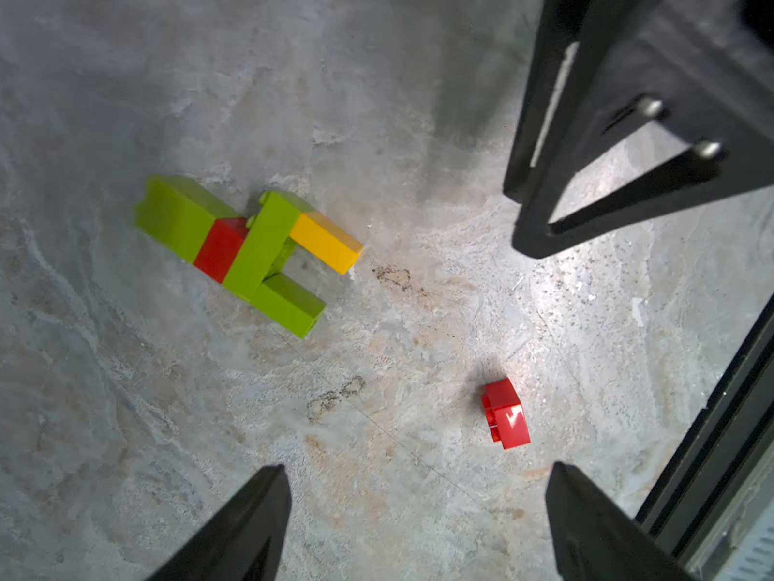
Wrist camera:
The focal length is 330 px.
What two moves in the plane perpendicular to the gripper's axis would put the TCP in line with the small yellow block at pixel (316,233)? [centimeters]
left by 5.9 centimeters, up by 3.1 centimeters
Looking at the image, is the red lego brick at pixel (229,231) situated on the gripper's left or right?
left
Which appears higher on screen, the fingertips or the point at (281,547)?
the fingertips
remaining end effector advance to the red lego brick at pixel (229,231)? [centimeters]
roughly 12.6 centimeters
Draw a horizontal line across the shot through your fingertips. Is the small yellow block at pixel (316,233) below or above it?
above
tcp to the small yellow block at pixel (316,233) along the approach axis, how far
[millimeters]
roughly 129 millimeters
